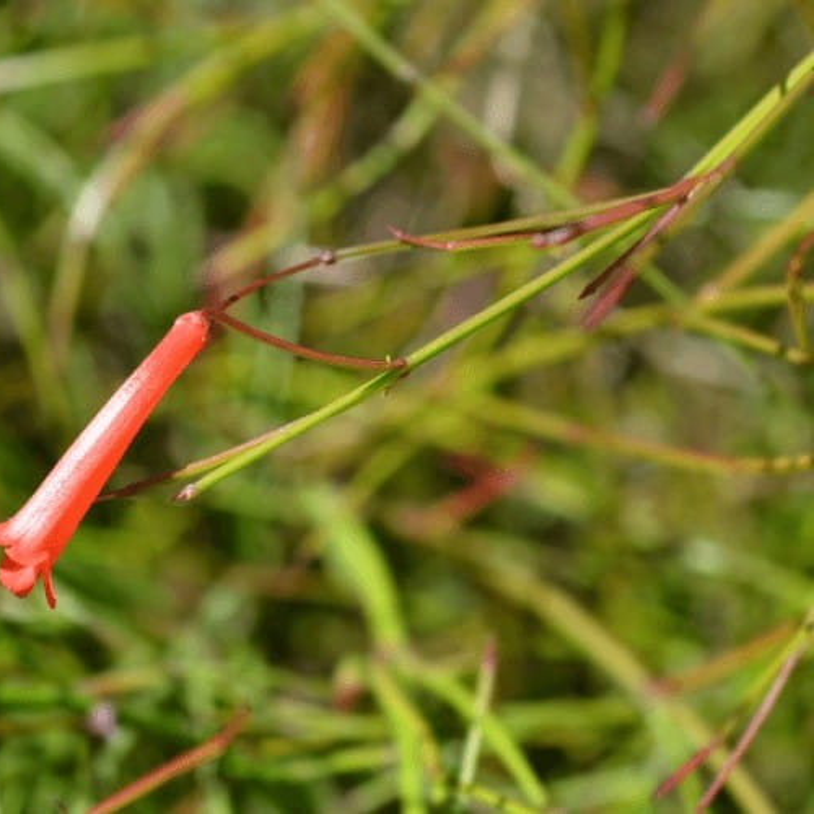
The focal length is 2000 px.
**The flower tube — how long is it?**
roughly 0.9 inches

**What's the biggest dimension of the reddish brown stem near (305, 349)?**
roughly 0.6 inches

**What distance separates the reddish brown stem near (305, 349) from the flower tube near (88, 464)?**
roughly 0.7 inches

